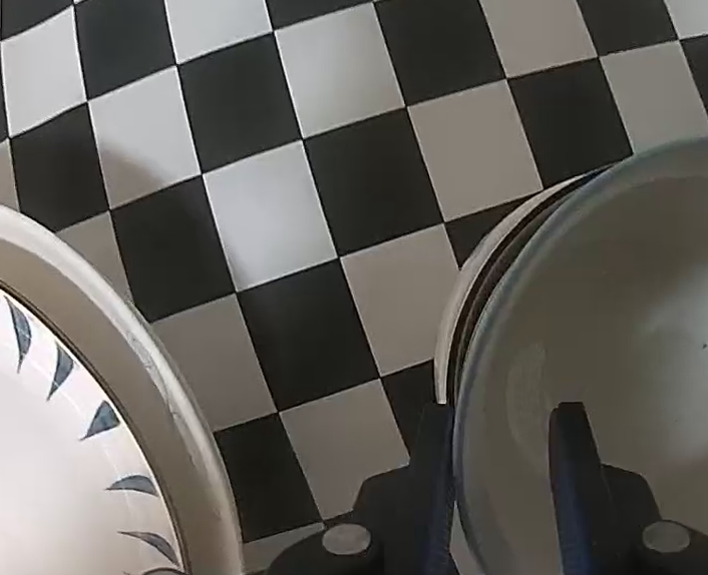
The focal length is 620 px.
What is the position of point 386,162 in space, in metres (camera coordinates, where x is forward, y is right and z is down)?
(0.227, 0.012, -0.046)

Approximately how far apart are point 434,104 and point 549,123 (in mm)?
46

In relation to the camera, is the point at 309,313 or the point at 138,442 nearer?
the point at 138,442

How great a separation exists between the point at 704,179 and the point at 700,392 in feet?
0.196

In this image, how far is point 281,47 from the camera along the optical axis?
0.226 metres

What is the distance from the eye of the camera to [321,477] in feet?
0.748

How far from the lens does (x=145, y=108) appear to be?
22.9 centimetres

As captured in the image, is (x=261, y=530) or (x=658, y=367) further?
(x=261, y=530)

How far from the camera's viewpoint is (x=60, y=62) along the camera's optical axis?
0.749ft

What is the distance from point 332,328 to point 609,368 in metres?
0.108

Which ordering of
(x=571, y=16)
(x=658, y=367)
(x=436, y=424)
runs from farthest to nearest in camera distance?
(x=571, y=16) → (x=658, y=367) → (x=436, y=424)

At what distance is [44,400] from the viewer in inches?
7.72

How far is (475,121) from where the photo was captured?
226mm

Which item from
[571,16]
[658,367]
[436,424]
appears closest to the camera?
[436,424]

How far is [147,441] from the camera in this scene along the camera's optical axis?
181mm

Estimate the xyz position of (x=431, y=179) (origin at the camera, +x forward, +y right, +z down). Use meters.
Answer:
(0.227, 0.029, -0.040)

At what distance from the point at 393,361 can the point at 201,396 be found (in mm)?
75

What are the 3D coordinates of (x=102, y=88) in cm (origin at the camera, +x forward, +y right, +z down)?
(22.8, -10.6, -7.8)

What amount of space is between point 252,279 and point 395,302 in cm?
5.4

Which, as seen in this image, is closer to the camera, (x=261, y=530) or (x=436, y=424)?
(x=436, y=424)

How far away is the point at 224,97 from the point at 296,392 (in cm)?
11.5

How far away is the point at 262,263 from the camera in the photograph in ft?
0.754

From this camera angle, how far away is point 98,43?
0.228 meters
